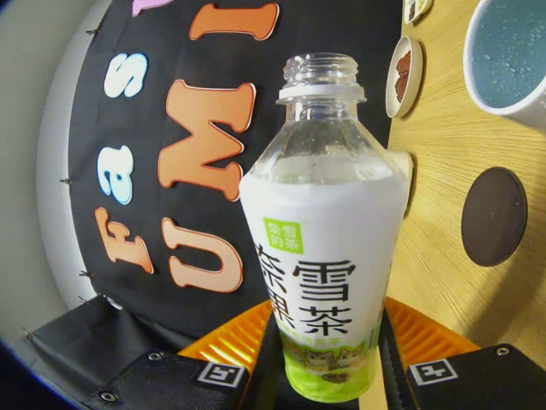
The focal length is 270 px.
Tell me the distance from the viewpoint to the spot at (346, 295).
A. 0.168 m
B. 0.086 m
C. 0.022 m
D. 0.044 m
B.
Estimate the real-world distance between the spot at (354, 211) and the spot at (261, 222).
A. 0.089 m
B. 0.061 m
C. 0.042 m
D. 0.029 m
D.
Say the depth of the spot at (311, 100).
A. 0.080 m
B. 0.150 m
A.
How far is the spot at (295, 88) from me, looking through this camera?
A. 0.170 m
B. 0.037 m
C. 0.017 m
D. 0.080 m
D.
